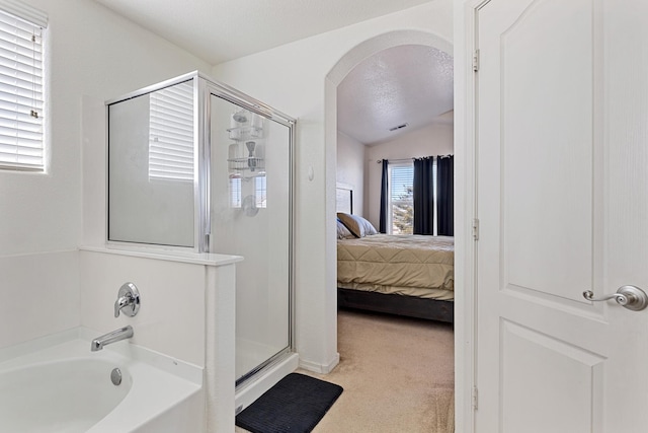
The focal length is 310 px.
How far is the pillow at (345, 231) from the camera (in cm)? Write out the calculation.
Opposite edges: (337, 218), (353, 238)
Actual span: about 34.6 cm
Apparent span = sqrt((353 - 337)^2 + (238 - 218)^2) = 26 px
Distance = focal length * actual span / apparent span = 310 * 34.6 / 26 = 412.5 cm
